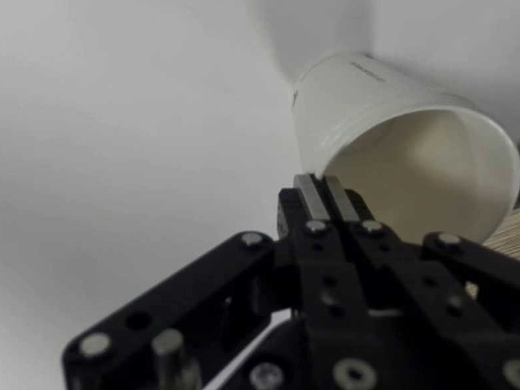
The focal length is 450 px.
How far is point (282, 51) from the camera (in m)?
0.257
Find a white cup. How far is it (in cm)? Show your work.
Position in the image: (400, 158)
Endpoints: (298, 76), (504, 217)
Size in pixels = sqrt((504 - 298)**2 + (217 - 76)**2) = 250 px
Physical size ~ 12.9 cm
Distance = focal length * physical size / size in pixels = 450 * 12.9 / 250 = 23.2 cm
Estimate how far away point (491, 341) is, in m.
0.076
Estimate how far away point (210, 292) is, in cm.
9.8
